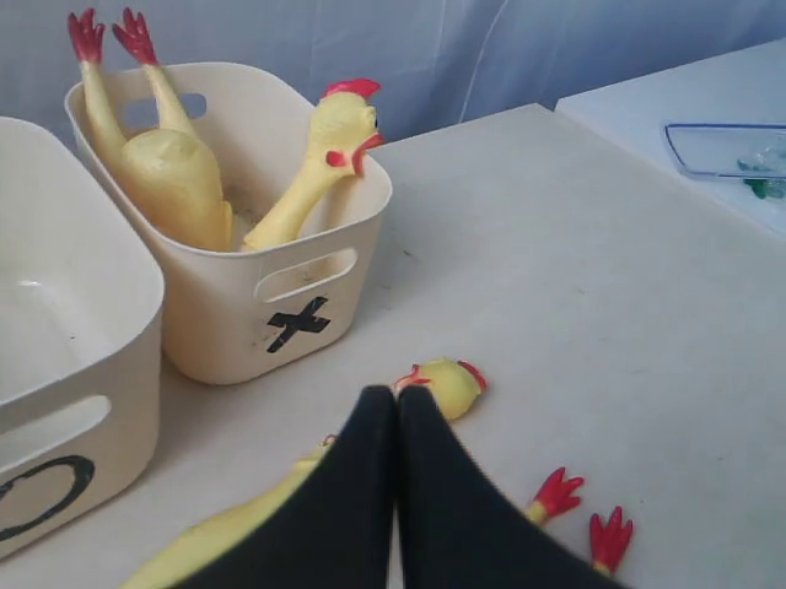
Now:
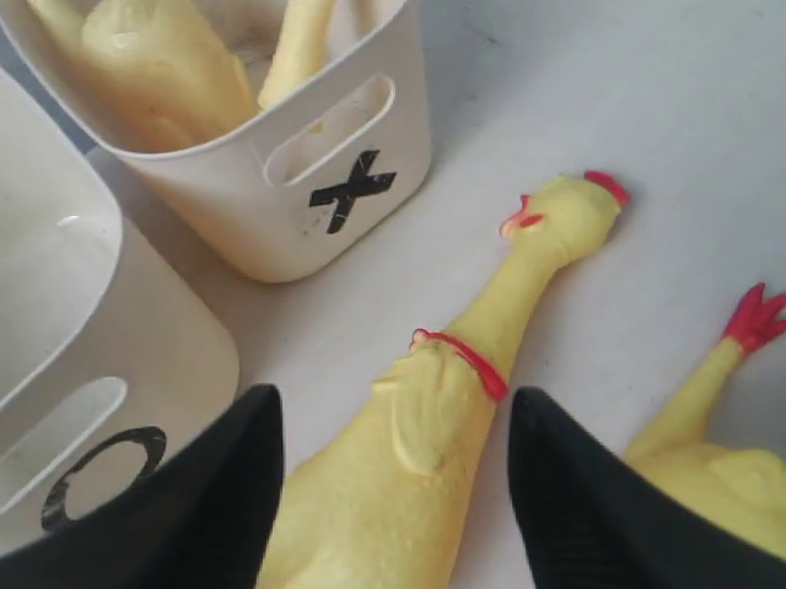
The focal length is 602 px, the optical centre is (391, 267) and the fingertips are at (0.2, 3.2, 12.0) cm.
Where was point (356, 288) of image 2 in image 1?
[270, 404]
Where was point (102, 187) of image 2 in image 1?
[150, 256]
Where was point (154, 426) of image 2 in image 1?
[92, 461]
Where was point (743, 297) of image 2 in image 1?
[550, 475]
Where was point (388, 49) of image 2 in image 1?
[362, 235]
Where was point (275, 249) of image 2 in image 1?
[226, 350]
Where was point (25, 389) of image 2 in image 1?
[50, 386]
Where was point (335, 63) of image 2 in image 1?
[331, 230]
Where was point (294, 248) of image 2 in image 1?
[239, 355]
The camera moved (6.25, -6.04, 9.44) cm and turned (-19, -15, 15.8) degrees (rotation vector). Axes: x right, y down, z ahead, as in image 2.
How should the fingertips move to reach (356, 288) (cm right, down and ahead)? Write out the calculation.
In image 1: (270, 404)
Lens distortion: small
With the camera's turn undone = (270, 404) rotated by (19, 15, -15.8) degrees = (443, 208)
Parallax in x = 443 - 356 = 87 px
Pixels from centre = 443 - 391 = 52 px
Depth = (focal length * move right - pixels from centre * move ahead) / parallax = (602 * 6.25 - 52 * 9.44) / 87 = (3762.5 - 490.88) / 87 = 3271.62 / 87 = 37.6 cm
Right of the camera = (x - centre x) * depth / focal length = (356 - 391) * 37.6 / 602 = -2.2 cm
Down from the camera = (y - centre y) * depth / focal length = (288 - 267) * 37.6 / 602 = 1.3 cm
Offset = (right, down, depth) - fingertips = (-2.2, 1.3, 37.6) - (0.2, 3.2, 12.0) = (-2.4, -1.9, 25.6) cm
Between the fingers? no
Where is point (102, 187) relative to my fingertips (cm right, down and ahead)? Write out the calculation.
In image 1: (150, 256)
Lens distortion: small
With the camera's turn undone = (150, 256) rotated by (19, 15, -15.8) degrees = (290, 102)
Parallax in x = 290 - 102 = 188 px
Pixels from centre = 290 - 391 = -101 px
Depth = (focal length * move right - pixels from centre * move ahead) / parallax = (602 * 6.25 - (-101) * 9.44) / 188 = (3762.5 - (-953.44)) / 188 = 4715.94 / 188 = 25.1 cm
Right of the camera: about -11.9 cm
Down from the camera: about -3.3 cm
Offset = (right, down, depth) - fingertips = (-11.9, -3.3, 25.1) - (0.2, 3.2, 12.0) = (-12.1, -6.5, 13.1) cm
Between the fingers? no
